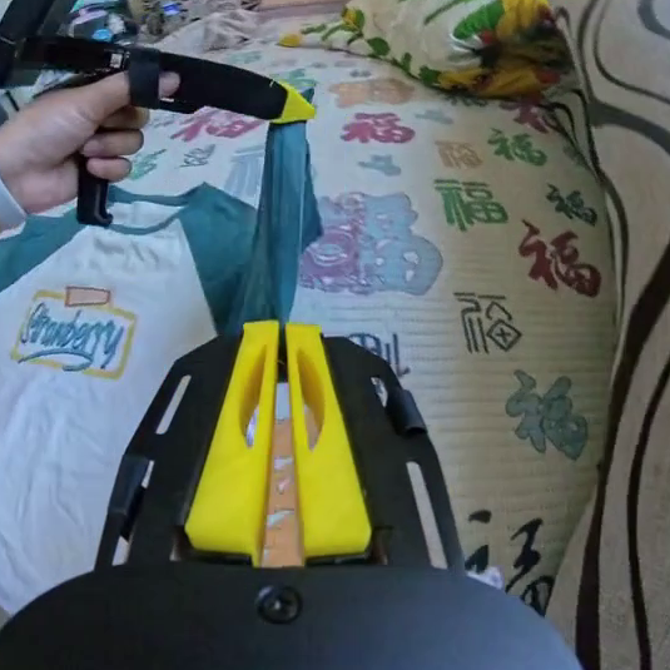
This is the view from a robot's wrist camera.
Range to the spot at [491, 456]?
about 24.1 cm
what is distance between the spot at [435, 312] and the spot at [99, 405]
about 31.4 cm
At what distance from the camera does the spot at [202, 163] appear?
about 45.3 cm
